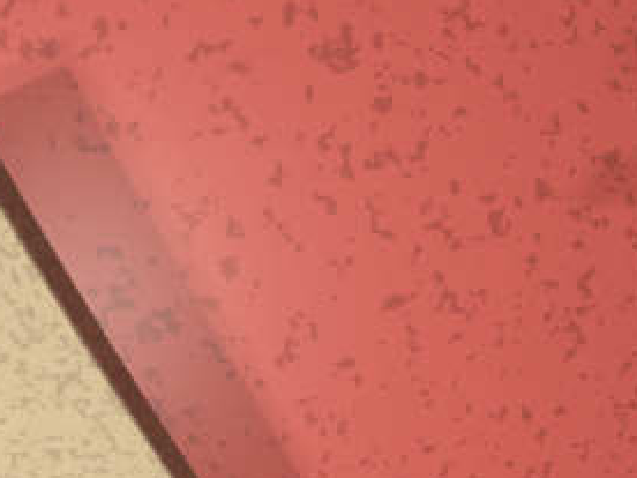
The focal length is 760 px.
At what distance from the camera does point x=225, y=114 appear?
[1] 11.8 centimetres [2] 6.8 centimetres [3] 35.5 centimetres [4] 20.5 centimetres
[4] 20.5 centimetres
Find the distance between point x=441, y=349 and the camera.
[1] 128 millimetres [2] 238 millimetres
[2] 238 millimetres
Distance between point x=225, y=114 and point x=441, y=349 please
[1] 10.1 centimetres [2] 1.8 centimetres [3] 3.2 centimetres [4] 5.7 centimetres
[1] 10.1 centimetres
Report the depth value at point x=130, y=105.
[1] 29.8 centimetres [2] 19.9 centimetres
[2] 19.9 centimetres
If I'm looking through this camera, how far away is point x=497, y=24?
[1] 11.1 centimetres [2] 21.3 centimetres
[2] 21.3 centimetres
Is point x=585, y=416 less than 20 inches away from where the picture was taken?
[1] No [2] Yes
[2] Yes
